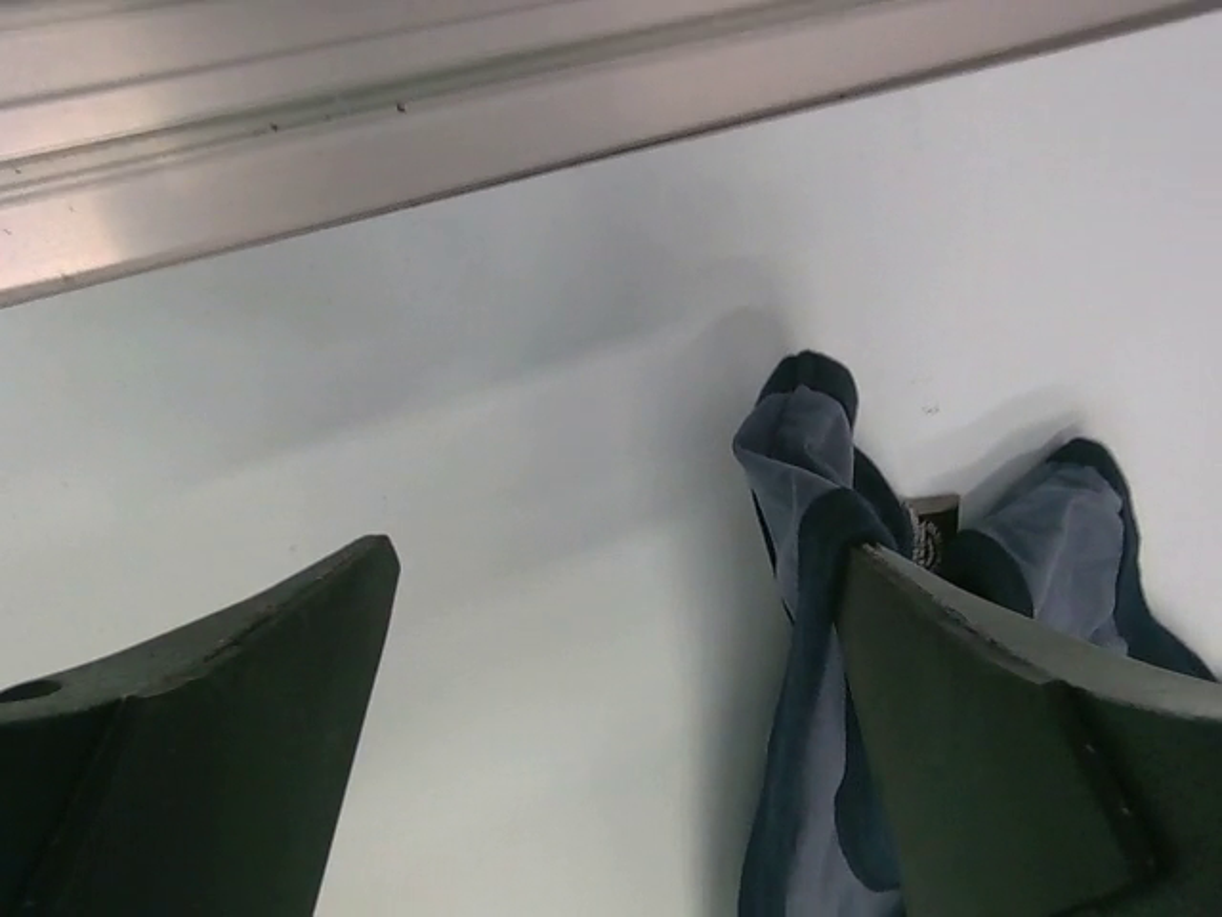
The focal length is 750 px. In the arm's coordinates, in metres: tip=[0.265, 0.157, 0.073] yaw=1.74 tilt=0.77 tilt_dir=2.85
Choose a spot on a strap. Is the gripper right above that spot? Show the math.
Strap: at (812, 574)
Spot straight below the gripper: (522, 488)
Offset right in the picture ≈ 0.040 m
Offset up in the picture ≈ -0.005 m
Picture right, in the arm's axes = (cos(yaw), sin(yaw)) = (cos(1.74), sin(1.74)) = (-0.168, 0.986)
Picture up, in the arm's axes = (-sin(yaw), cos(yaw)) = (-0.986, -0.168)
Move = offset right * picture right + offset up * picture up = 0.040 * (-0.168, 0.986) + (-0.005) * (-0.986, -0.168) = (-0.002, 0.040) m
Target = tip + move = (0.265, 0.157) + (-0.002, 0.040) = (0.263, 0.197) m
Distance to move = sqrt((-0.002)^2 + 0.040^2) = 0.040 m
Lined up (within 0.02 m)? 0.040 >= 0.02, so no
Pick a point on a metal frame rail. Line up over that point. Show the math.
Metal frame rail: at (478, 115)
Spot straight below the gripper: (522, 488)
Offset right in the picture ≈ -0.008 m
Offset up in the picture ≈ 0.095 m
Picture right, in the arm's axes = (cos(yaw), sin(yaw)) = (cos(1.74), sin(1.74)) = (-0.168, 0.986)
Picture up, in the arm's axes = (-sin(yaw), cos(yaw)) = (-0.986, -0.168)
Move = offset right * picture right + offset up * picture up = -0.008 * (-0.168, 0.986) + 0.095 * (-0.986, -0.168) = (-0.092, -0.024) m
Target = tip + move = (0.265, 0.157) + (-0.092, -0.024) = (0.173, 0.133) m
Distance to move = sqrt((-0.092)^2 + (-0.024)^2) = 0.095 m
Lined up already (within 0.02 m)? 0.095 >= 0.02, so no
